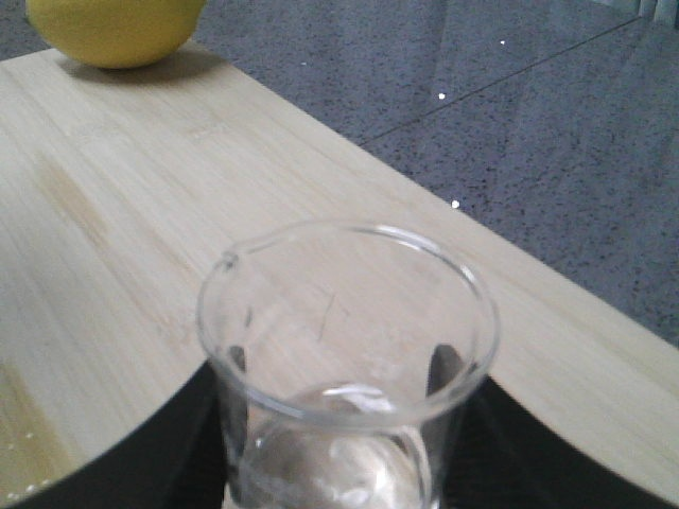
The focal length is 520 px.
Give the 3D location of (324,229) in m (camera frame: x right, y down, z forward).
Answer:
(-0.004, -0.003, 0.110)

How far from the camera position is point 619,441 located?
13.7 cm

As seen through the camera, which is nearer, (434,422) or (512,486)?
(512,486)

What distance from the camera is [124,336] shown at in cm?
15.5

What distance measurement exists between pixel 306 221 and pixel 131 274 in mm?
64

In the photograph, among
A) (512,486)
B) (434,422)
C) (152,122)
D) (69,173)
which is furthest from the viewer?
(152,122)

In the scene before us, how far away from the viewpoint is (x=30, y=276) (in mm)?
170

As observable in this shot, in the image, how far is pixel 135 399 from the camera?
5.52 inches

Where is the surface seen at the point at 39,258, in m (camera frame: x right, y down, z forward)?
(-0.102, 0.005, 0.176)

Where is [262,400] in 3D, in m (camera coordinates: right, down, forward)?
(-0.012, 0.022, 0.074)

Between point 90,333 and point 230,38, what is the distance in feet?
0.88

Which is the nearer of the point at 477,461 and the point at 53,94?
the point at 477,461

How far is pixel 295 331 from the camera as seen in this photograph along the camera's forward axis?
116 mm

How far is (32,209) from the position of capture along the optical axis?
0.639ft

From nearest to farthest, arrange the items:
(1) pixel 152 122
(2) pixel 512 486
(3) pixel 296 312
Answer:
(2) pixel 512 486 → (3) pixel 296 312 → (1) pixel 152 122

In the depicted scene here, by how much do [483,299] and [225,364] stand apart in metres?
0.10

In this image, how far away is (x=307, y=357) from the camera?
0.12m

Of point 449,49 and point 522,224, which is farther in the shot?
point 449,49

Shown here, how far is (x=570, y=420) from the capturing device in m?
0.14

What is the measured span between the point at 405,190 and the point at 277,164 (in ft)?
0.18

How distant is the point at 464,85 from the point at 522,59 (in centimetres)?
6.4

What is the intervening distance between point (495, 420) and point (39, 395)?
0.393 ft

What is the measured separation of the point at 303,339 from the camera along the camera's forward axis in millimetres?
116
